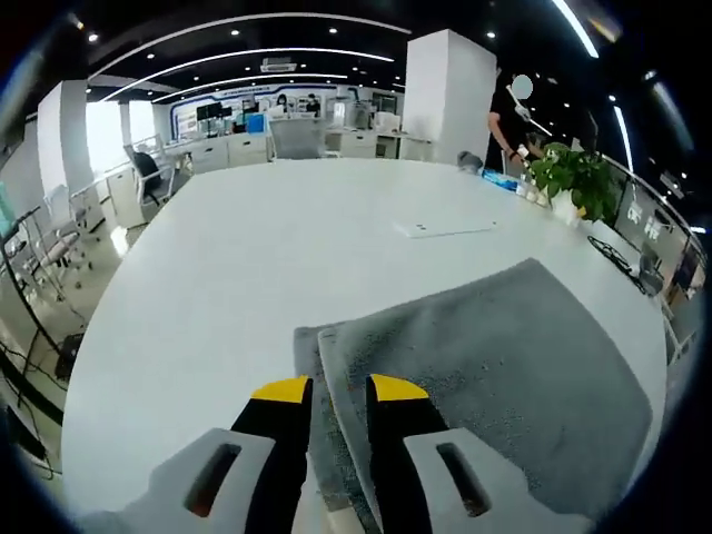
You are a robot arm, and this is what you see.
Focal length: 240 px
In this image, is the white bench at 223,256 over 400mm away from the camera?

no

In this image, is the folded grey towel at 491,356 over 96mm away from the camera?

yes

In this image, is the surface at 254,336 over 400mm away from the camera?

no

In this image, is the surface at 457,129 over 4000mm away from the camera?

no

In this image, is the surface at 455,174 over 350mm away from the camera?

yes

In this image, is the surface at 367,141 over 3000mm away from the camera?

no

